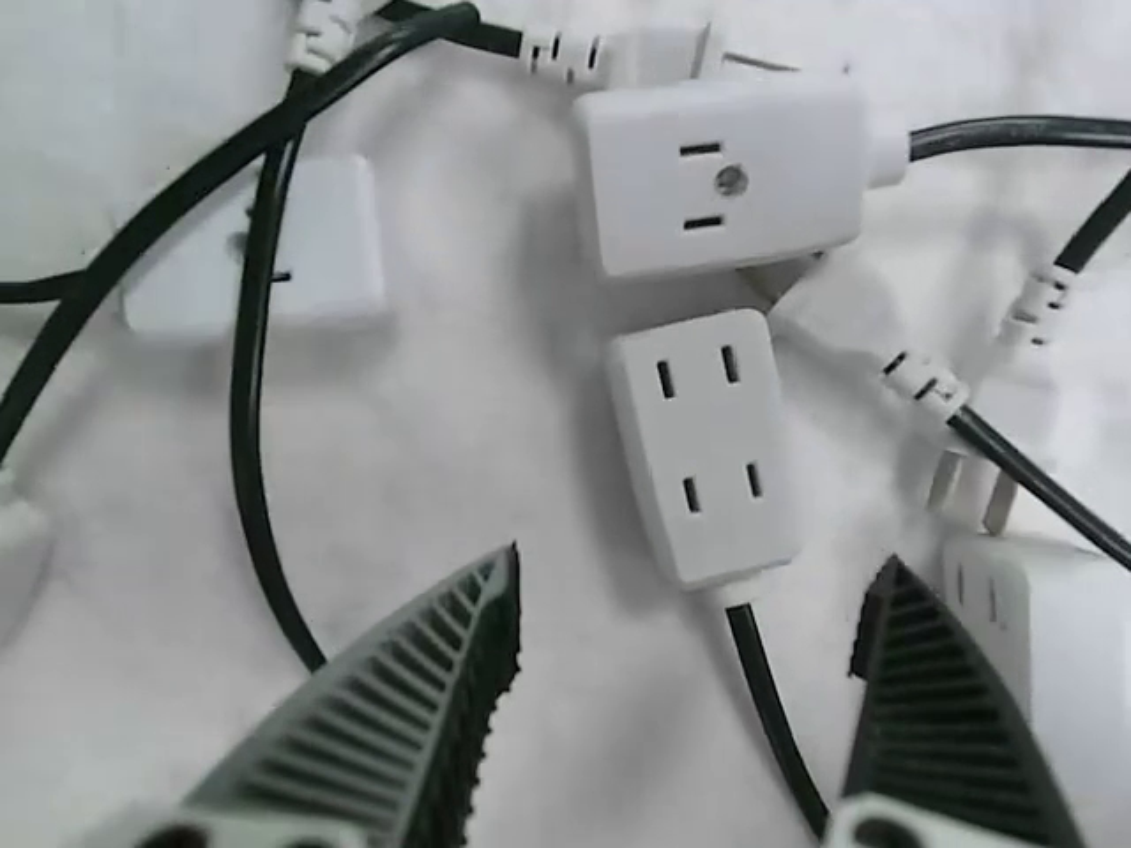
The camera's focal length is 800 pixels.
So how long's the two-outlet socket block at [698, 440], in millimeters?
45 mm end to end.
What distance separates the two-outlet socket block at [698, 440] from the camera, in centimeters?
Somewhere near 13.2 cm.
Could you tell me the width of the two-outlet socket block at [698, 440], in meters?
That'd be about 0.025 m.
